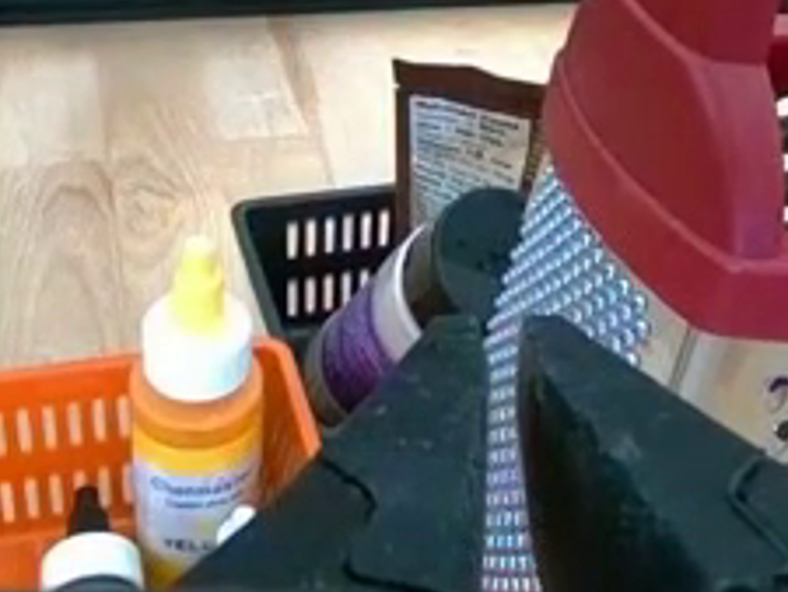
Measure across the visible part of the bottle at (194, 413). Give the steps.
True size ≈ 3.3 cm
Opposite edges: (131, 413), (260, 413)
Apparent size = 260 − 131 = 129 px
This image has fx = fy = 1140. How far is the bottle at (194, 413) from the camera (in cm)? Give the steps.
Distance = focal length × true size / apparent size = 1140 × 3.3 / 129 = 29.2 cm
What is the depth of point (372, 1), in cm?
64.2
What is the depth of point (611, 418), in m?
0.081
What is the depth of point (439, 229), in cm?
29.9
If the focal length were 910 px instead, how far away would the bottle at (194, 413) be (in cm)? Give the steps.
Distance = focal length × true size / apparent size = 910 × 3.3 / 129 = 23.3 cm
